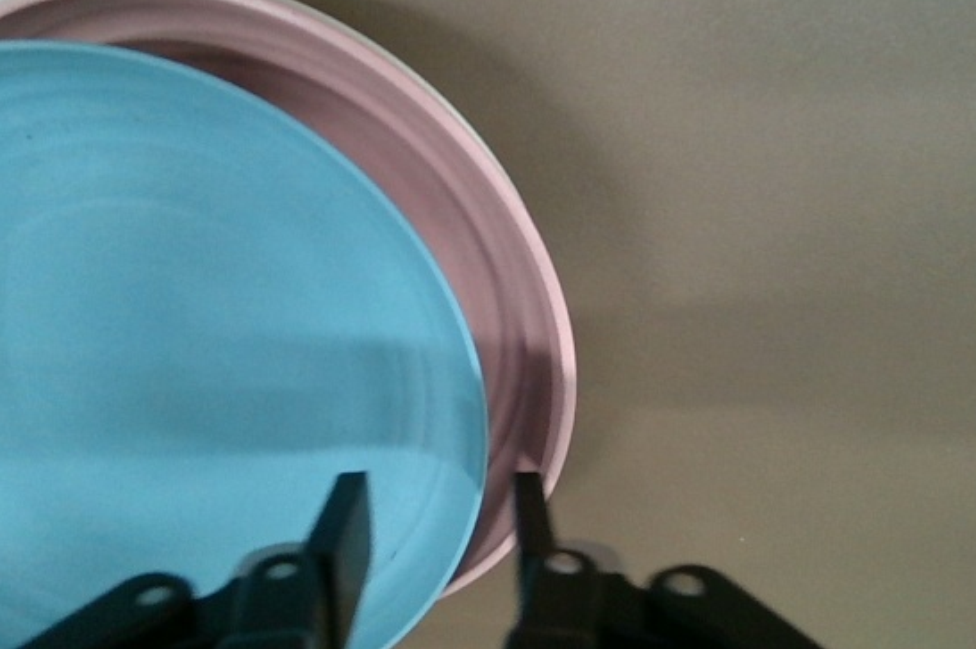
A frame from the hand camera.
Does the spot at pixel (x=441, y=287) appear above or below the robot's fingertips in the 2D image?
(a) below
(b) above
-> (b) above
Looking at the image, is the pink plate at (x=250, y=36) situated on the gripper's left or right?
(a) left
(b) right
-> (a) left
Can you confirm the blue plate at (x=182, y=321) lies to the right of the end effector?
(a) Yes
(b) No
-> (b) No
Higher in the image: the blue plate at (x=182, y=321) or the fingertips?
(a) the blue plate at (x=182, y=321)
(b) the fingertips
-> (a) the blue plate at (x=182, y=321)
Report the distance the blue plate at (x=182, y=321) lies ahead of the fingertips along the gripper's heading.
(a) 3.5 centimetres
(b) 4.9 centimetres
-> (a) 3.5 centimetres
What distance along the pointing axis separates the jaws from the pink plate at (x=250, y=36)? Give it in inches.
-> 0.3 inches.
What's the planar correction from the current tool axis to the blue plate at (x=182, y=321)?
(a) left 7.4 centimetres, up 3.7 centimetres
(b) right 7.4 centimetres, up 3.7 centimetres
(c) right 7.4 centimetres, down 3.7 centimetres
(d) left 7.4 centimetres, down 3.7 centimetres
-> (a) left 7.4 centimetres, up 3.7 centimetres
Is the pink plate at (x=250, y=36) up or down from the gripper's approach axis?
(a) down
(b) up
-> (b) up
